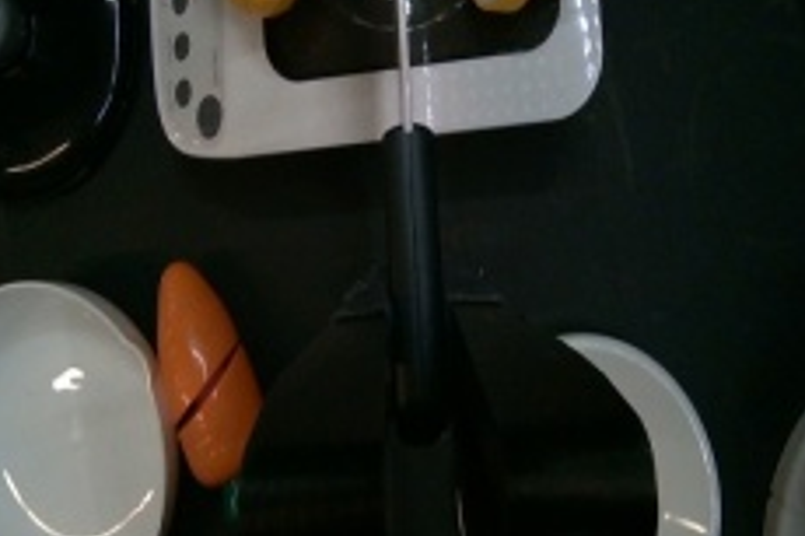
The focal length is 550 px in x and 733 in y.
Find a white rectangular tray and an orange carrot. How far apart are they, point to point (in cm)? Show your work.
White rectangular tray: pixel (376, 106), depth ≈ 20.9 cm
Orange carrot: pixel (208, 362), depth ≈ 21.4 cm
Difference in the image plane ≈ 9.9 cm
Depth difference = 21.4 − 20.9 = 0.5 cm
Distance = √(difference in the image plane² + depth difference²) = √(9.9² + 0.5²) = 9.9 cm
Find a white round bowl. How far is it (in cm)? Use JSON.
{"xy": [36, 464], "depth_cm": 23.2}
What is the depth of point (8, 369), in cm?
22.8
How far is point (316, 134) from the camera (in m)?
0.209
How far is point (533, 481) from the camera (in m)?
0.071
